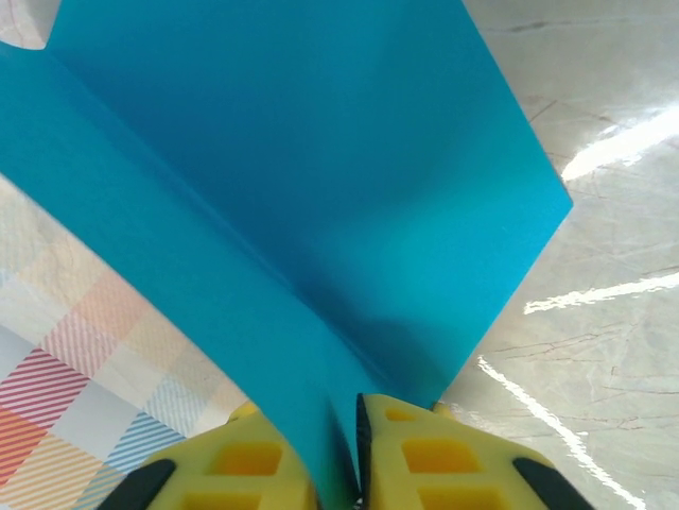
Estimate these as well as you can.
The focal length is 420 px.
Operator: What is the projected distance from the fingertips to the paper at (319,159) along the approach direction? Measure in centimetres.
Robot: 3.0 cm
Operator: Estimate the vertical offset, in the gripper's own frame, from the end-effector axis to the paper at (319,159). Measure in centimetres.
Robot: 4.9 cm up
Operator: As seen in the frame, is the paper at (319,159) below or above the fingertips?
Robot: above
